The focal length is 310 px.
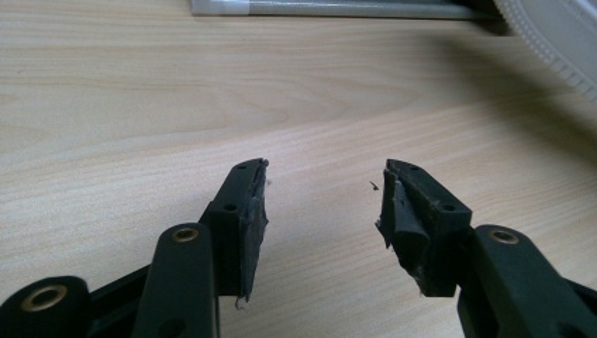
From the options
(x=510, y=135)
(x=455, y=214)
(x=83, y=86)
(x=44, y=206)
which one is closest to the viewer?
(x=455, y=214)

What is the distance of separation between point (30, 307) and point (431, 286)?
0.08 metres

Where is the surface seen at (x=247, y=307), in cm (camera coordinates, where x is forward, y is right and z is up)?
(10.8, -1.8, -5.0)

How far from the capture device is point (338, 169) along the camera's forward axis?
152mm

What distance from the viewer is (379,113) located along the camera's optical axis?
18.4 cm

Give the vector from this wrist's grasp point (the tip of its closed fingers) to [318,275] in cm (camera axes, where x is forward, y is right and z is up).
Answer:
(0.9, -0.2, -3.6)

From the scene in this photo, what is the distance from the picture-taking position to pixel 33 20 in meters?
0.15

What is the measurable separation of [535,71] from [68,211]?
0.35 m

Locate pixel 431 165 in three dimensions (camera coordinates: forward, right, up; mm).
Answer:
(172, 76, 2)

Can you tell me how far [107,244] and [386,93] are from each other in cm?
17.0

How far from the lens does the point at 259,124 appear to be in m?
0.15

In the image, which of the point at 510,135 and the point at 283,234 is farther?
the point at 510,135

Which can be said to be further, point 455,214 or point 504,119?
point 504,119

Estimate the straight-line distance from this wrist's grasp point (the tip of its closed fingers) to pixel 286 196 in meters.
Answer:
0.03

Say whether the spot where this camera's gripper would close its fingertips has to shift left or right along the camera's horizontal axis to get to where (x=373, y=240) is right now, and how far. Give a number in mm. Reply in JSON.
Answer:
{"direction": "right", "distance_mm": 24}

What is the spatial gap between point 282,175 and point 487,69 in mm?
212

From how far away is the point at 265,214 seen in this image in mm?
123

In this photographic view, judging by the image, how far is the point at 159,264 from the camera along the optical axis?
2.37 inches

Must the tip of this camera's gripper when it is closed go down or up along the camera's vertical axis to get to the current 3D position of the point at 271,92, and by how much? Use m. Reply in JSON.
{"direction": "up", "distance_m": 0.049}

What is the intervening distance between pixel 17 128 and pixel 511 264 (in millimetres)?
169

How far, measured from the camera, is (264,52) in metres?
0.18

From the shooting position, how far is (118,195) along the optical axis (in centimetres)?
11.7

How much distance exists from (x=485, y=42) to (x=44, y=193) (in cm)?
33.1

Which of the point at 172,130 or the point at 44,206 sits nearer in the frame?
the point at 44,206

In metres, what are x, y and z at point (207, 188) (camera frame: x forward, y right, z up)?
(0.128, -0.037, -0.008)

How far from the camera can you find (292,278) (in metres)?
0.12

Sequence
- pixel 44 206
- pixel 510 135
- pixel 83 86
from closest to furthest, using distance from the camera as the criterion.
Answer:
pixel 44 206 → pixel 83 86 → pixel 510 135
